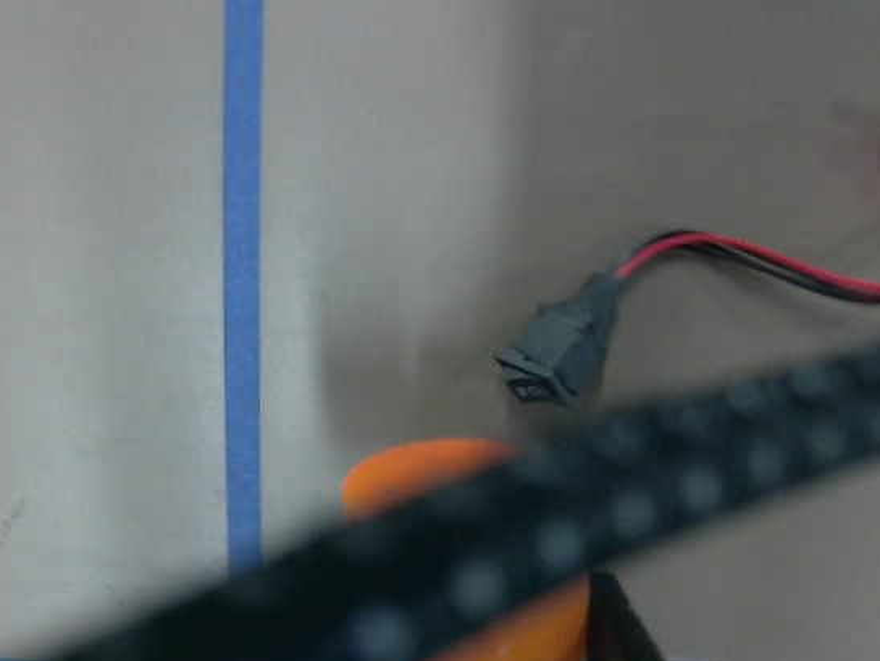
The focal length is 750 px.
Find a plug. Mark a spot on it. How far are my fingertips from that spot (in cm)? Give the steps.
Where the fingertips would meet: pixel (461, 619), depth ≈ 16.0 cm
Plug: pixel (554, 359), depth ≈ 18.8 cm
Ahead = object depth − fingertip depth = 18.8 − 16.0 = 2.8 cm
Right of the fingertips ≈ 2.6 cm
Down from the fingertips ≈ -5.5 cm
Total distance = √(ahead² + right² + down²) = √(2.8² + 2.6² + (-5.5)²) = 6.7 cm
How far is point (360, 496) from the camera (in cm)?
15.5
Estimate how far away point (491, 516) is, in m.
0.145
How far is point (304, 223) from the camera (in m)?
0.204
